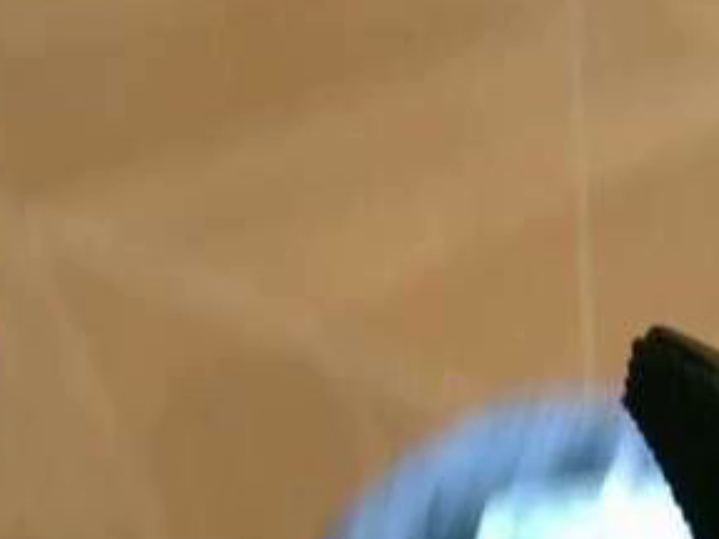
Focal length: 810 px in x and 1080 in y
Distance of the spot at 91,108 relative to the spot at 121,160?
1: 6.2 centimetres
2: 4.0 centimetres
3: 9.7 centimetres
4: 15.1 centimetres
2
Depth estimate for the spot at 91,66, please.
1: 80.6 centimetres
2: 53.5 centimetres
2
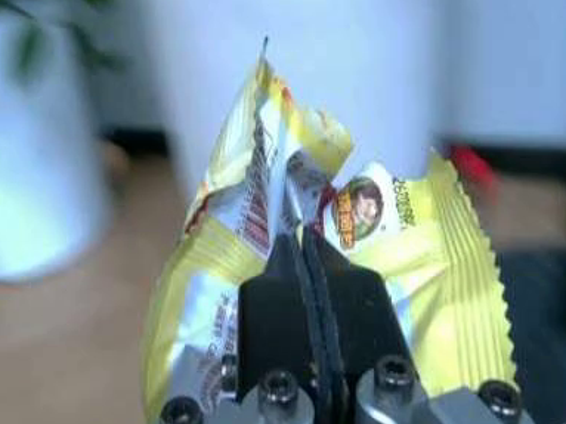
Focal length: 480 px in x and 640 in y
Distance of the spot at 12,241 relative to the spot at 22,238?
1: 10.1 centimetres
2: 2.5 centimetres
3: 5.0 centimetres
2
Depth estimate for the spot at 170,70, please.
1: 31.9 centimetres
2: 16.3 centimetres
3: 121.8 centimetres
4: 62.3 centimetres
4
